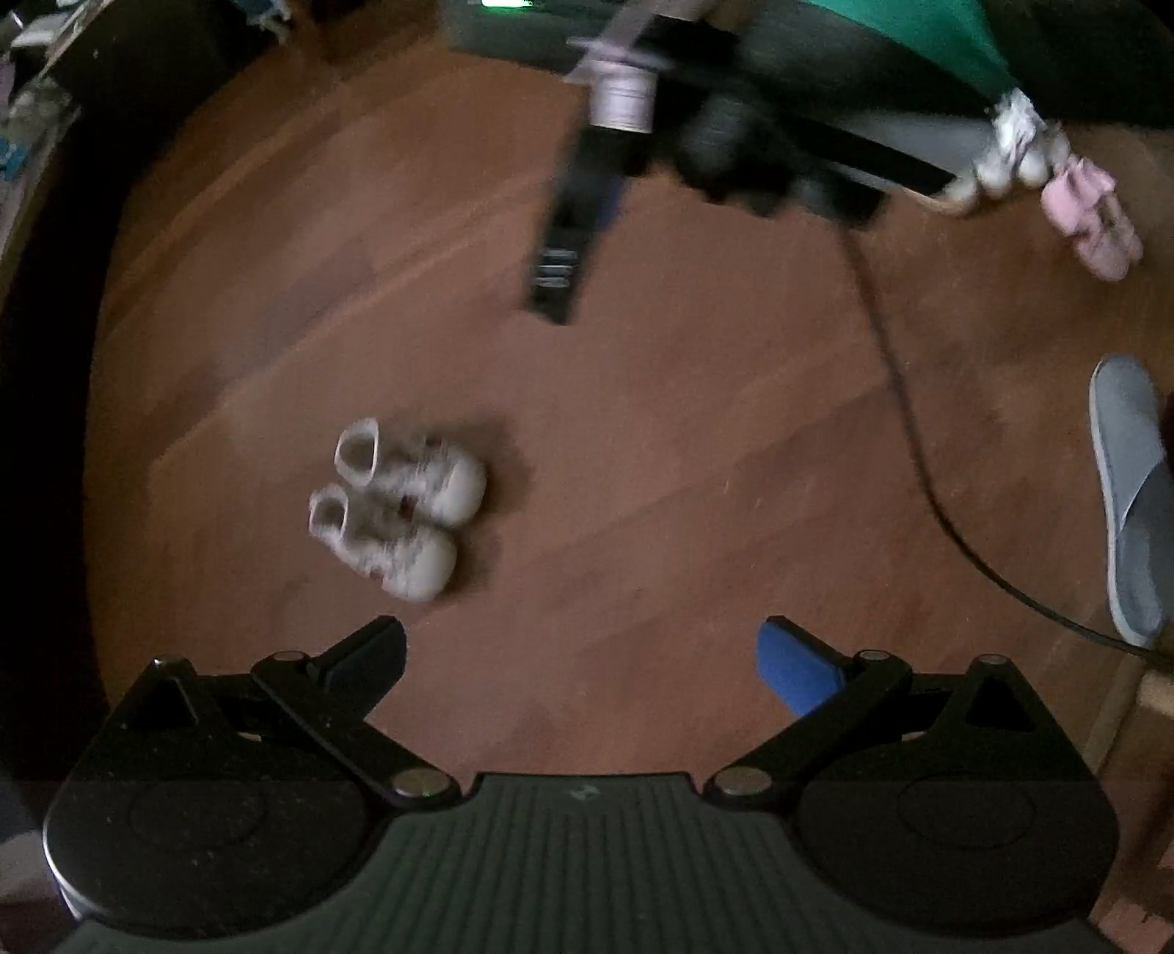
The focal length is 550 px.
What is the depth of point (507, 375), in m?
0.476
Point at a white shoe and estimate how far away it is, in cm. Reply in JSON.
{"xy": [434, 475], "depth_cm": 43.2}
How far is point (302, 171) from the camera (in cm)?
63.7
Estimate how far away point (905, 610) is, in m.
0.365
